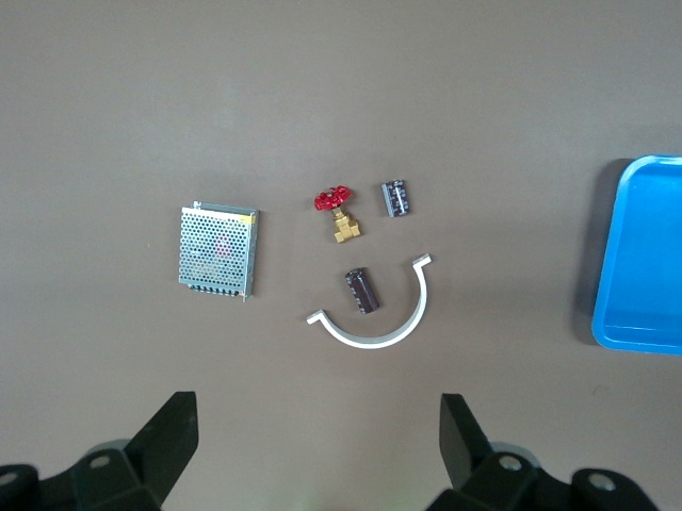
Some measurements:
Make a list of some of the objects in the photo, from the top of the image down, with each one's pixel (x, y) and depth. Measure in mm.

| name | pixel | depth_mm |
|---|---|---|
| black cylindrical capacitor | [394, 192] | 555 |
| brass valve | [346, 228] | 572 |
| metal power supply | [217, 243] | 580 |
| black cylindrical capacitor | [357, 280] | 588 |
| blue plastic tray | [638, 303] | 581 |
| white curved handle | [393, 338] | 600 |

